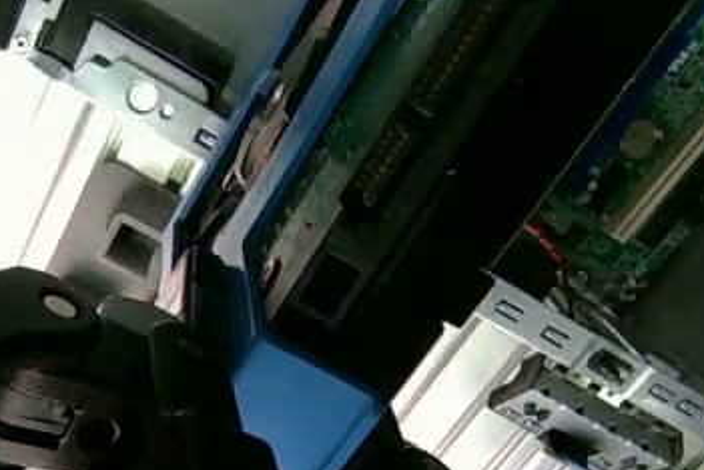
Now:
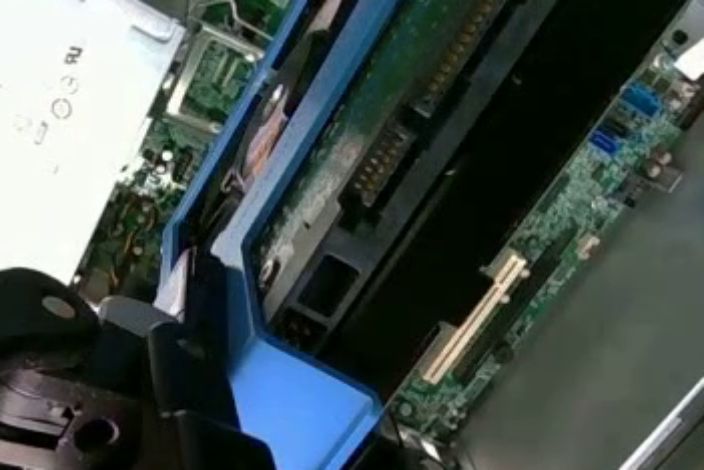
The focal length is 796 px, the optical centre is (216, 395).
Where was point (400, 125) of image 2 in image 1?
moved
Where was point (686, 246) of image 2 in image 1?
out of view
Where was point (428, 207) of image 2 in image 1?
moved
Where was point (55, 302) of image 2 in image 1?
on the gripper
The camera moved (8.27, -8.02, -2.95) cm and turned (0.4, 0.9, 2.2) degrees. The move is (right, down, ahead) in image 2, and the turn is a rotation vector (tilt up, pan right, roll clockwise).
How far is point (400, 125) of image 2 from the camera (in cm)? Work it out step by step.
In image 1: it moved, so can't triangulate
Estimated depth: about 12.2 cm
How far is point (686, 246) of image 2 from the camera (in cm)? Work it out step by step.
In image 1: out of view, so can't triangulate
Estimated depth: about 37.0 cm
